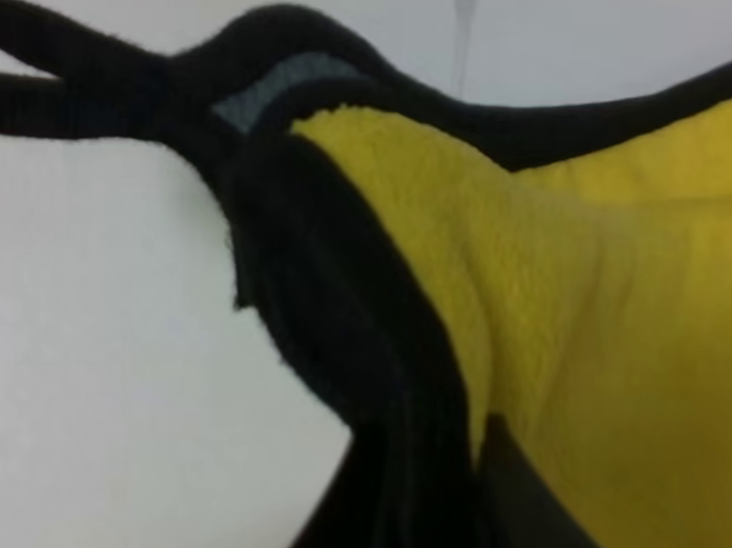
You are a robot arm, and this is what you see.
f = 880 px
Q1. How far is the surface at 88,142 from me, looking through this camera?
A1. 22.7 cm.

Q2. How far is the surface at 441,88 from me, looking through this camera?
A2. 24.9 cm.

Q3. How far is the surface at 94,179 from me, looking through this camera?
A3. 22.7 cm.

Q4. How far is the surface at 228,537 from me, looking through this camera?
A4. 22.2 cm.

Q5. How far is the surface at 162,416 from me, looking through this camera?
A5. 22.2 cm.

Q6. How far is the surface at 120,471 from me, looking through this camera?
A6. 21.9 cm.

